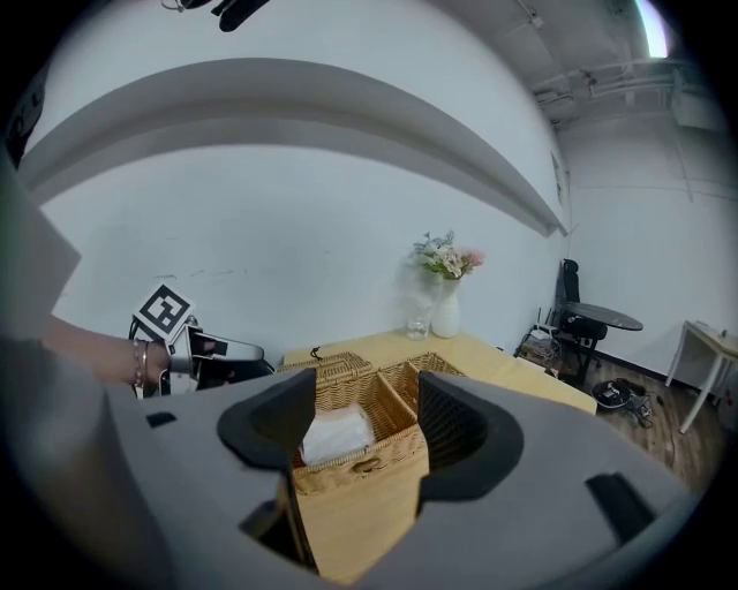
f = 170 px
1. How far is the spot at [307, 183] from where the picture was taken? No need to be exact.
The spot at [307, 183] sits about 42 centimetres away.
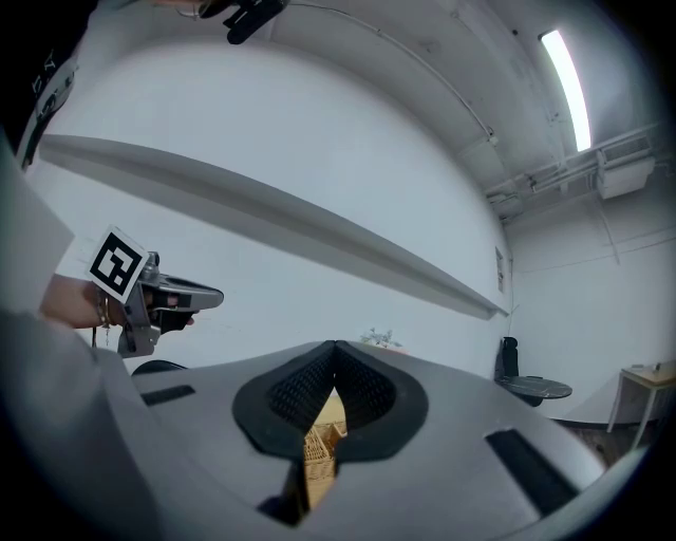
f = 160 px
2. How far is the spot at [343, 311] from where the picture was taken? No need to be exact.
The spot at [343, 311] sits about 71 centimetres away.
